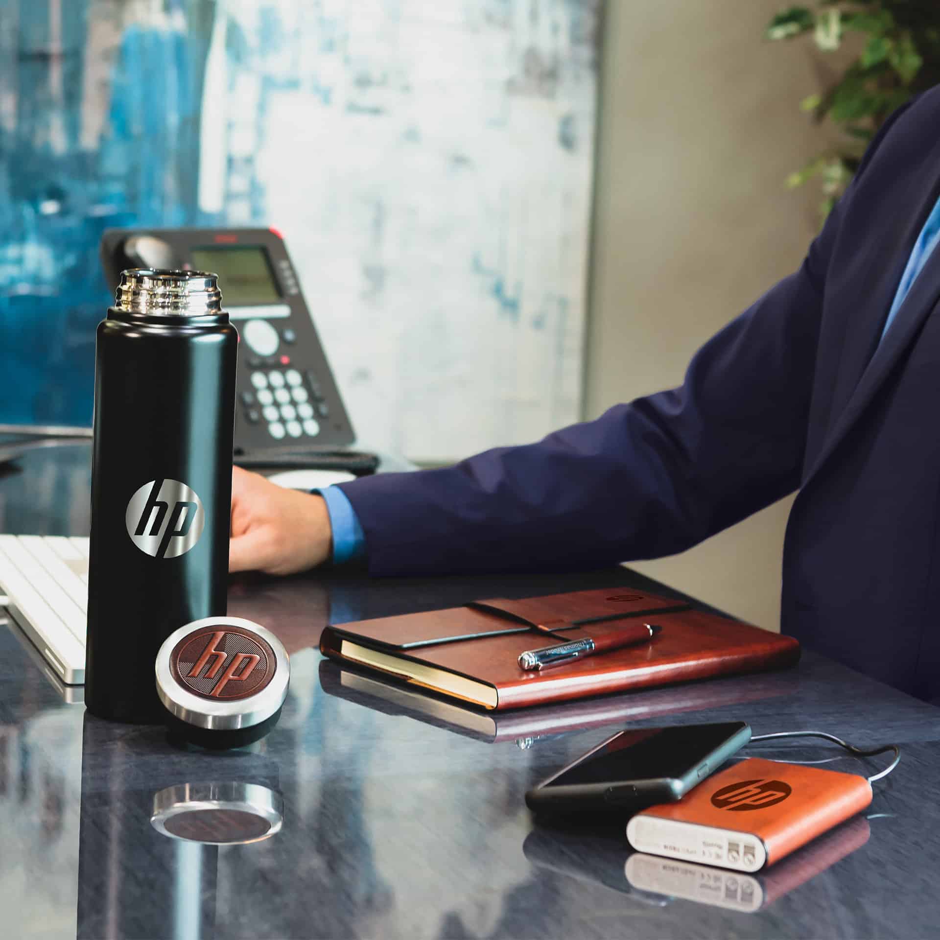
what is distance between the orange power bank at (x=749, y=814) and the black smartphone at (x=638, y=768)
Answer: approx. 5.4 centimeters
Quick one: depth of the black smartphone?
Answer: approx. 83.9 centimeters
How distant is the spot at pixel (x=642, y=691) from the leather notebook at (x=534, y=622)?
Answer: approx. 7.3 centimeters
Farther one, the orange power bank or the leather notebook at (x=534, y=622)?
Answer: the leather notebook
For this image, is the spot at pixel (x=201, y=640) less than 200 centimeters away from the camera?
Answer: yep
